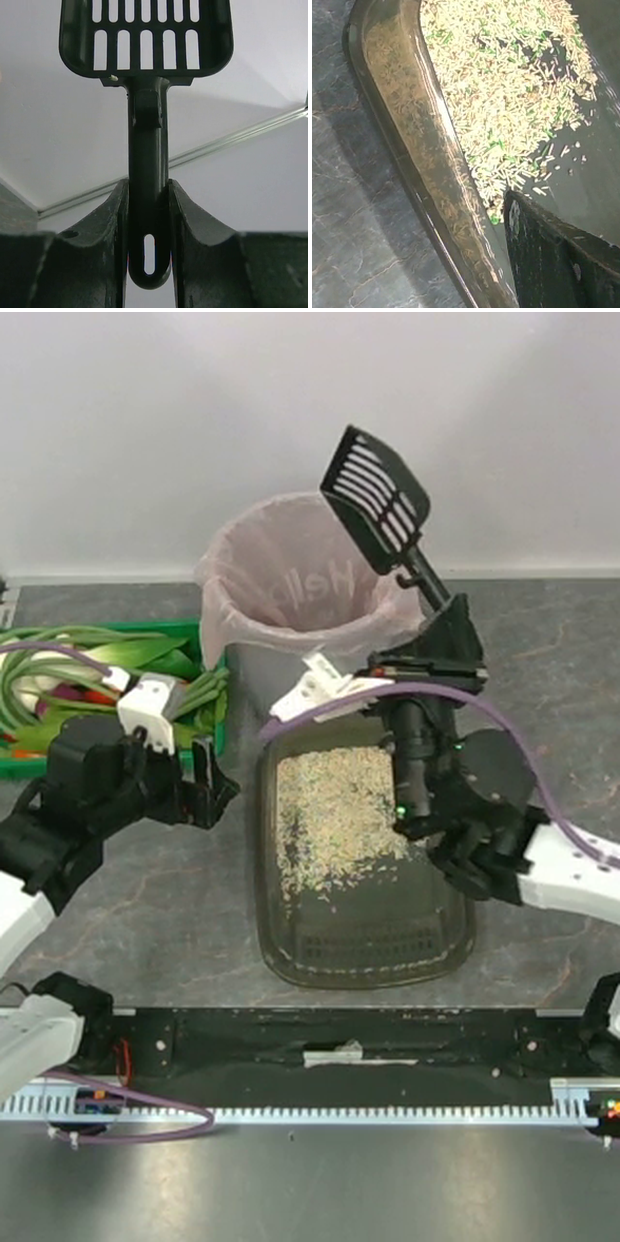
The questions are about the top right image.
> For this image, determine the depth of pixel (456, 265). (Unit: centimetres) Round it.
Approximately 28 centimetres
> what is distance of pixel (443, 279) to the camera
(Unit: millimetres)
Approximately 338 millimetres
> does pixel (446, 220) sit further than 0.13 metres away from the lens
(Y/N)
Y
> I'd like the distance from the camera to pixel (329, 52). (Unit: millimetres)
Approximately 328 millimetres
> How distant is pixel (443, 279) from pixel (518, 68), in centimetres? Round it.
Approximately 20 centimetres
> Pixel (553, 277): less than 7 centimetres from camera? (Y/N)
N
